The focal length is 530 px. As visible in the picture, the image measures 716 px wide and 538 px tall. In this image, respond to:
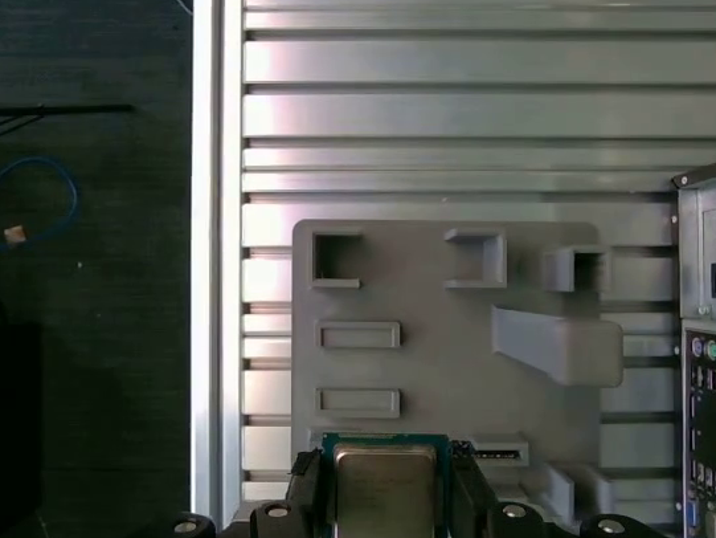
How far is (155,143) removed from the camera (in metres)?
1.24

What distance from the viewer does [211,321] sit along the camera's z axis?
0.38 meters

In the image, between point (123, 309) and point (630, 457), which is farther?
point (123, 309)

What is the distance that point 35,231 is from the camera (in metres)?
1.23

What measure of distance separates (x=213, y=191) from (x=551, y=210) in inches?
9.66

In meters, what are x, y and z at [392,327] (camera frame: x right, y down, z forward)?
(0.023, 0.040, 0.358)

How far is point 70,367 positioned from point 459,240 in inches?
45.72

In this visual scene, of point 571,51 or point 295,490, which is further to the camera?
point 571,51

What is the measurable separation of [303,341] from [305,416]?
0.173 ft

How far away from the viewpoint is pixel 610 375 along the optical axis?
0.23 m

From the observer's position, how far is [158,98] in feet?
4.08

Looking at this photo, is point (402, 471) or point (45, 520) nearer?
point (402, 471)

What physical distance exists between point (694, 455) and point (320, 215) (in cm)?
30.5

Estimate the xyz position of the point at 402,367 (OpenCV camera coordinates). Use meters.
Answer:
(0.032, 0.069, 0.368)

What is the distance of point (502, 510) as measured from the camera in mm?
110

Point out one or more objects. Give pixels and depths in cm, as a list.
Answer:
- cpu [385,500]: 14.9 cm
- grey tray [436,339]: 36.9 cm

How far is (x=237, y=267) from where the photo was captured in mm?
377

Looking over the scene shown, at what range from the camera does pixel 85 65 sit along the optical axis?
1250mm
